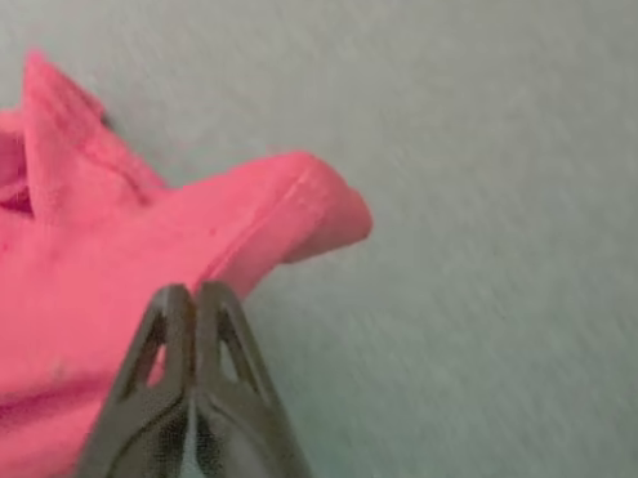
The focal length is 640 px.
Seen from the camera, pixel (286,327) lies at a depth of 22.1 centimetres.
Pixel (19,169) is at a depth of 22.5 centimetres.
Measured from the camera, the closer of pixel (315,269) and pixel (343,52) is pixel (315,269).
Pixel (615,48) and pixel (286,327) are 20.3 centimetres apart.
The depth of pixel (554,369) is 21.6 centimetres.
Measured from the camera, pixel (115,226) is 18.7 centimetres away.
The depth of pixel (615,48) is 31.3 centimetres.
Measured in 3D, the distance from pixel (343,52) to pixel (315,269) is 12.7 centimetres.
